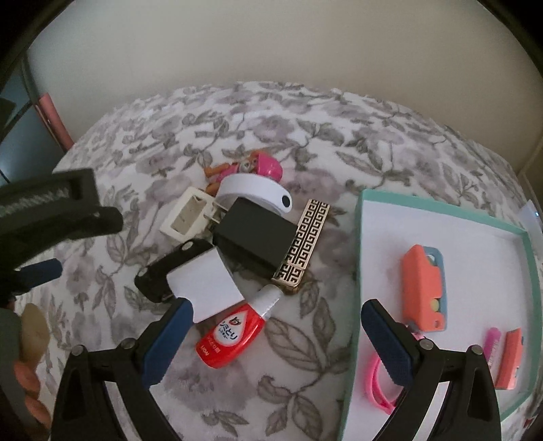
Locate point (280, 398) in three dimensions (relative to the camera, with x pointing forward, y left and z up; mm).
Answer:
(118, -3, -115)

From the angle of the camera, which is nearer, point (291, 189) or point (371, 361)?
point (371, 361)

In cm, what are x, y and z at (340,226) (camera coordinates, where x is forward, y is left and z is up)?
(18.0, -5.9, 1.2)

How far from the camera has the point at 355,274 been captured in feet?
0.52

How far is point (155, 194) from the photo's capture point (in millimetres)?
218

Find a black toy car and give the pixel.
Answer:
[163, 271]

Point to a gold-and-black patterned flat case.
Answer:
(305, 244)

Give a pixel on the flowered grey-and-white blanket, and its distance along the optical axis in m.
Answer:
(305, 339), 0.139 m

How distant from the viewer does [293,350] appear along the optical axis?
13.6 cm

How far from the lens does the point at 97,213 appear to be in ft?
0.28

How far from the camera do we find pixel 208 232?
0.530ft

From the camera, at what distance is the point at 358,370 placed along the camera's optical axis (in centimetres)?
12.2

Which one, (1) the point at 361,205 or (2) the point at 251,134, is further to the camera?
(2) the point at 251,134

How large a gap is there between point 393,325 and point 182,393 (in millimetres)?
158

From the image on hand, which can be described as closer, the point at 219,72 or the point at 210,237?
the point at 210,237

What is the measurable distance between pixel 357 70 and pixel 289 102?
0.18m

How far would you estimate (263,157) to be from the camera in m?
0.18

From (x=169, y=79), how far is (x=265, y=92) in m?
0.35

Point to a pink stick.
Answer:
(492, 343)

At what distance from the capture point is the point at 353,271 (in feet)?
0.53

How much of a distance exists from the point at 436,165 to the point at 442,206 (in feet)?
0.34
